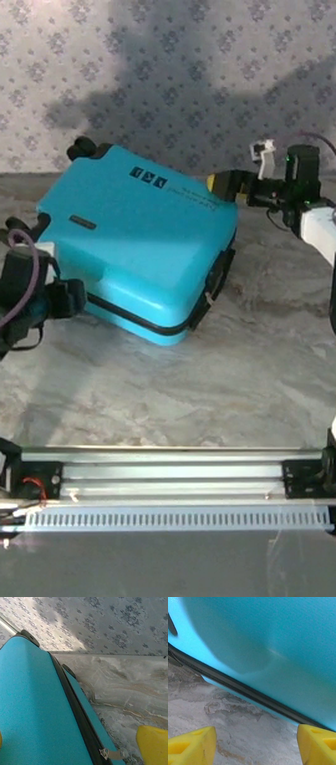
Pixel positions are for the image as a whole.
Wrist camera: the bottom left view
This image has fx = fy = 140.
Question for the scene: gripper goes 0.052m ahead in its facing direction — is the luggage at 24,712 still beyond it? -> no
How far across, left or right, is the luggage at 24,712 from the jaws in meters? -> From here, 0.040m left.
